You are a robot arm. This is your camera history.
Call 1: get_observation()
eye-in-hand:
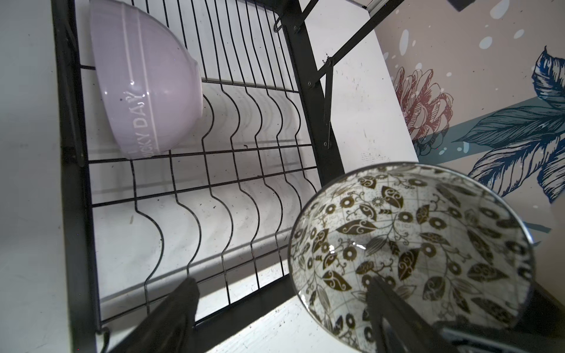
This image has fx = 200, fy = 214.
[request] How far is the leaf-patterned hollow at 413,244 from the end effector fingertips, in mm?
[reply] Around 109 millimeters.
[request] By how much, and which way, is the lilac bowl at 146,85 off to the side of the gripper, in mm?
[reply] Left by 85 millimeters.
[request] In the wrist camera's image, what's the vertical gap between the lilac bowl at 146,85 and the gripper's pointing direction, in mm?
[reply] Up by 77 millimeters.
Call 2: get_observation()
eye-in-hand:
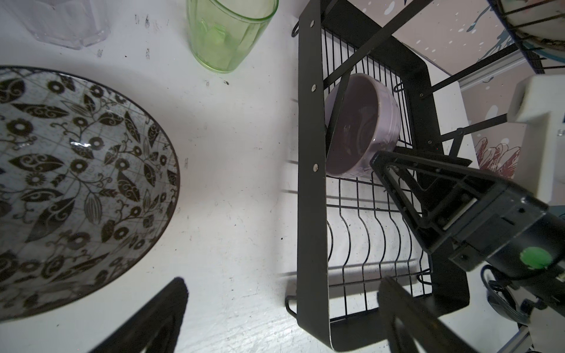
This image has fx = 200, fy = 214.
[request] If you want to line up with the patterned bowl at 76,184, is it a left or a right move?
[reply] Left.
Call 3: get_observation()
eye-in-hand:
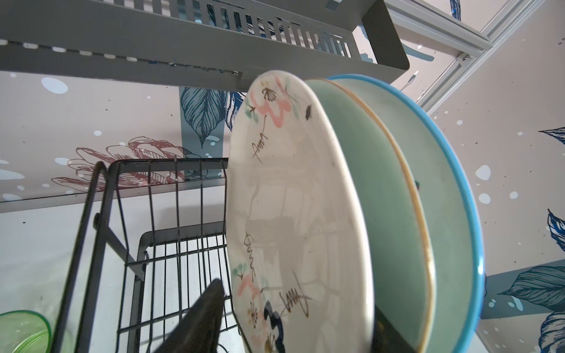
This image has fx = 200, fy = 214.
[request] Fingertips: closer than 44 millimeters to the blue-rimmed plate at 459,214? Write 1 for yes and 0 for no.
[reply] 0
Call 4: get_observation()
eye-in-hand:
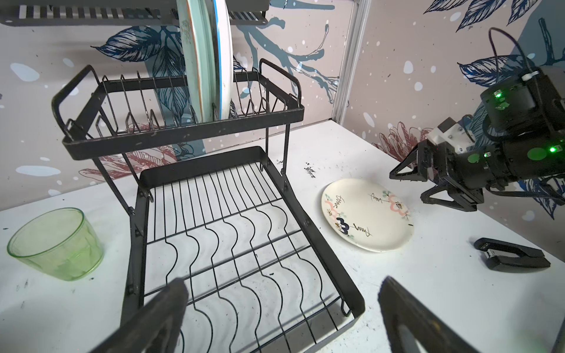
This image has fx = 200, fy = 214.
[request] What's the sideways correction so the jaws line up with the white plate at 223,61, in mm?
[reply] Left by 56 millimeters.
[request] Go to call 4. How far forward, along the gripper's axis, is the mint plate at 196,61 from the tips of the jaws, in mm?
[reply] Around 163 millimeters.
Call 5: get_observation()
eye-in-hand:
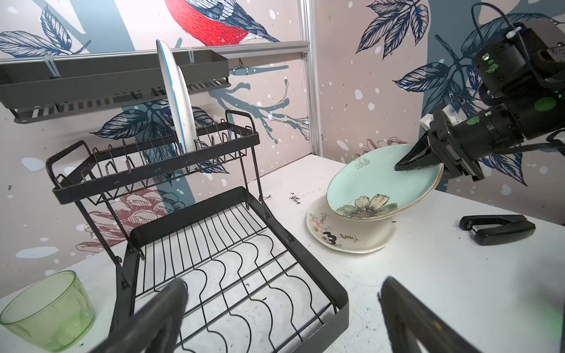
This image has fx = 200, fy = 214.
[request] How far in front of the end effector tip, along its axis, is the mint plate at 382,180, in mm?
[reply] Around 275 millimeters.
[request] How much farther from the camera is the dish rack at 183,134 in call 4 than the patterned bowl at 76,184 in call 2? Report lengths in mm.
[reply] 83 millimeters.
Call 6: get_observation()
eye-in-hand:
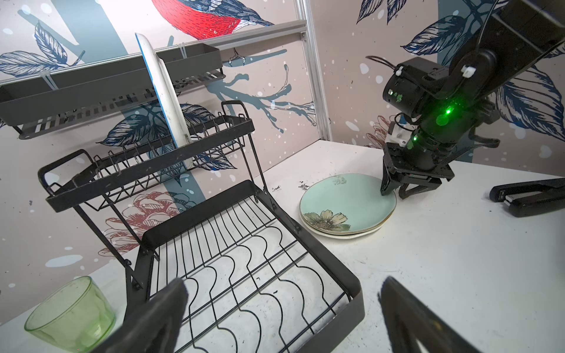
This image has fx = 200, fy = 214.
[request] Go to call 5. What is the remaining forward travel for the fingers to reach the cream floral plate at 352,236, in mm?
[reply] Around 263 millimeters.
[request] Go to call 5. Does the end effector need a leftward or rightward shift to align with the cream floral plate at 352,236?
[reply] Right.
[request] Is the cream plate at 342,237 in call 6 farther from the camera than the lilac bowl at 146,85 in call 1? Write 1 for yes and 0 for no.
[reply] 1
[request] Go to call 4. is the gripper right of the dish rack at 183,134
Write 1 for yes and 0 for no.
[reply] 1
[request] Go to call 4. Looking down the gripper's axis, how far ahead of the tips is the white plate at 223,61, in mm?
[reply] Around 167 millimeters.
